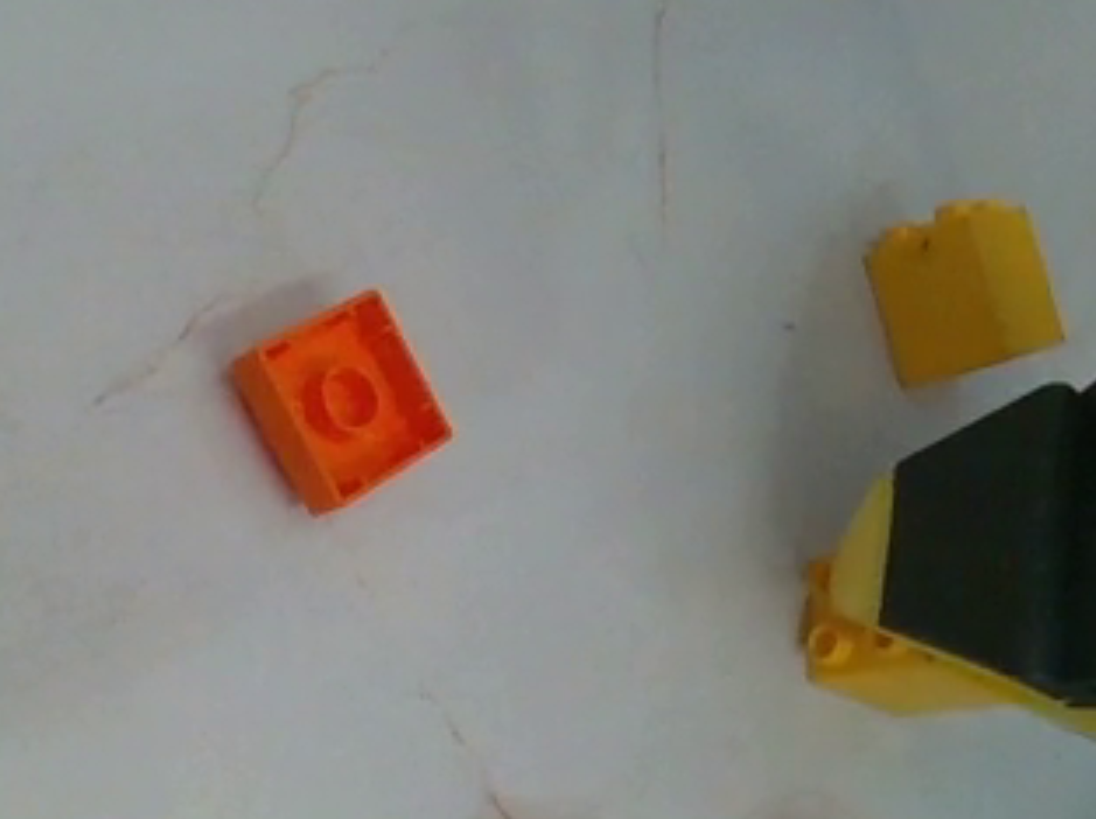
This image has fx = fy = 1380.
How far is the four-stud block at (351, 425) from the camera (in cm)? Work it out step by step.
Actual span ≈ 3.2 cm
Edges: (302, 326), (380, 482)
Span in the image = √((380 − 302)² + (482 − 326)²) = 174 px
Distance = focal length × actual span ÷ span in the image = 1380 × 3.2 ÷ 174 = 25.4 cm
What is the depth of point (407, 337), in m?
0.28
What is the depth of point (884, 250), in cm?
37.1
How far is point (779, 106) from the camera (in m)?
0.36
